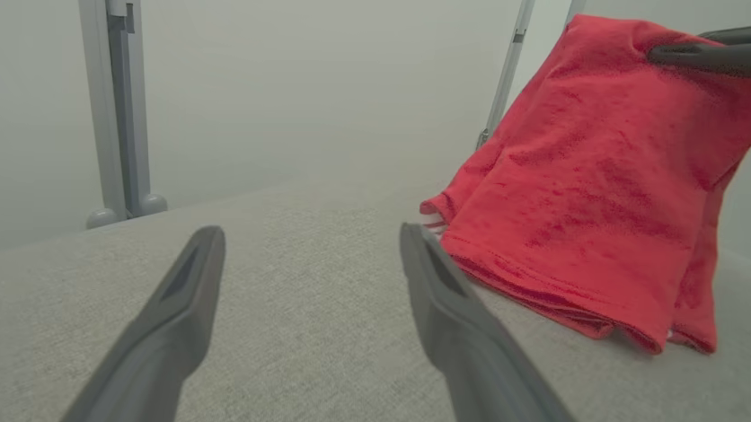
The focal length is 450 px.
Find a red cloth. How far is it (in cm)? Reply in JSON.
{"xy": [578, 206], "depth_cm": 29.7}
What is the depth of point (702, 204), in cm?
28.0
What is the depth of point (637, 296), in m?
0.267
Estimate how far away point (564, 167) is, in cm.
30.7
